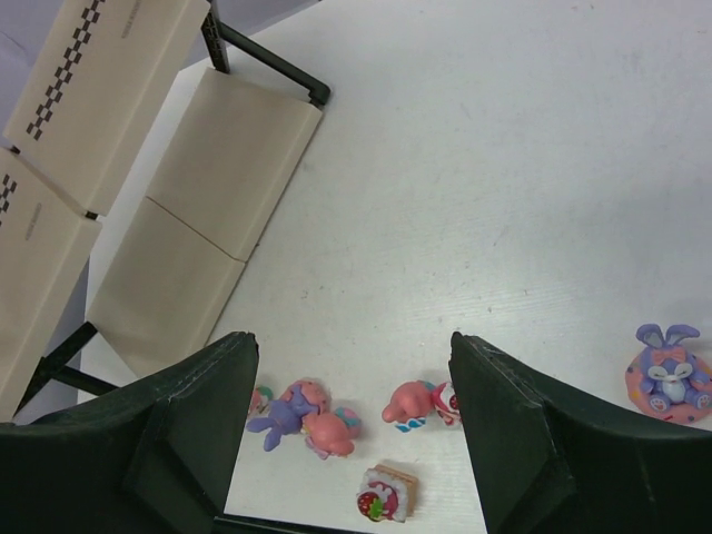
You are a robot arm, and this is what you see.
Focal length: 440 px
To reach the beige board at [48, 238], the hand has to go left.
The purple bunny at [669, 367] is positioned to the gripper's right.
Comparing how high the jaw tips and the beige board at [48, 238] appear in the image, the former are lower.
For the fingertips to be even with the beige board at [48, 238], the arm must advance 21.6 centimeters.
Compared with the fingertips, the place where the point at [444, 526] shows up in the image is lower.
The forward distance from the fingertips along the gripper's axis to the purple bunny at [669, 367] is 7.0 centimeters.
